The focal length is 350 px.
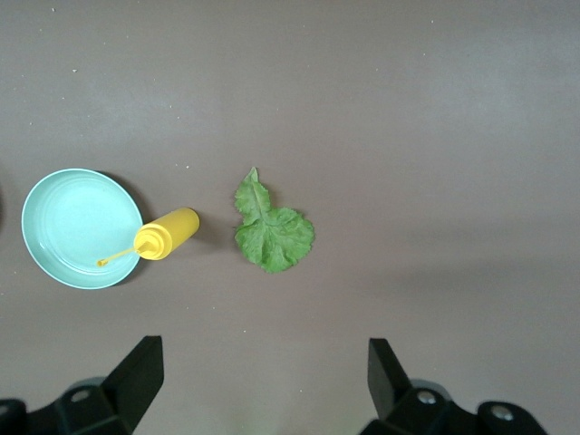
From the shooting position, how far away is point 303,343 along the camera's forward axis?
0.609m

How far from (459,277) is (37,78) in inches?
29.28

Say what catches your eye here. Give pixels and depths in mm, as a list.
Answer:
- lettuce leaf [269, 227]: 561 mm

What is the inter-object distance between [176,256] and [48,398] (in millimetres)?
378

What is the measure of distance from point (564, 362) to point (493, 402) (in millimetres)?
674

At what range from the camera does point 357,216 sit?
564 mm

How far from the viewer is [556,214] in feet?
1.811

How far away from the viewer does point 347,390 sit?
24.55 inches

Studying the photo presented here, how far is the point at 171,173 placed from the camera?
56.1cm

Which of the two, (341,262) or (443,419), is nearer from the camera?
(443,419)

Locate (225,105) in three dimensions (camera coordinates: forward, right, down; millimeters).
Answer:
(538, -103, -174)

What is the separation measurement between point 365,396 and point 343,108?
19.61 inches

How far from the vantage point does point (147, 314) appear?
60.9 centimetres

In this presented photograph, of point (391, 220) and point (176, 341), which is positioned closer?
point (391, 220)

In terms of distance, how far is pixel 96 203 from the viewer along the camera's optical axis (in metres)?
0.568

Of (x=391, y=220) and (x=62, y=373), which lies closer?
(x=391, y=220)

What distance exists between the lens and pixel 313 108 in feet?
1.754

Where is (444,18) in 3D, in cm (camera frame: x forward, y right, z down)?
(50.5, 22.1, -29.1)
